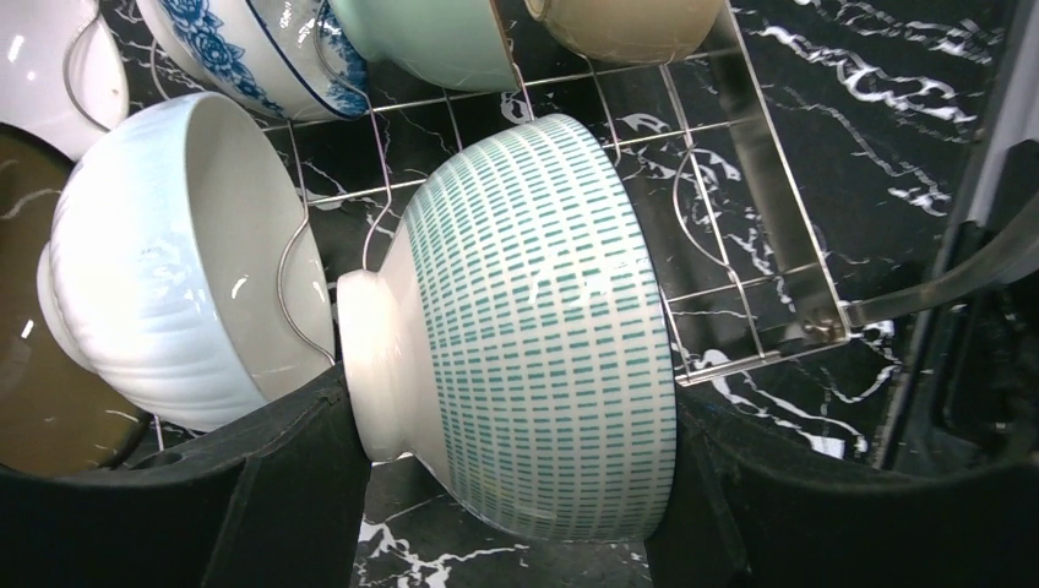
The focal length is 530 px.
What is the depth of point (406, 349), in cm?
11.1
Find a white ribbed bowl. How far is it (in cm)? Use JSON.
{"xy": [178, 214], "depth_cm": 13.8}
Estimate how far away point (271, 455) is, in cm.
7.7
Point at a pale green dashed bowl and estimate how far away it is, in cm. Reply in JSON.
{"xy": [506, 352], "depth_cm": 9.6}
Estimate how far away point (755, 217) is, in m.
0.314
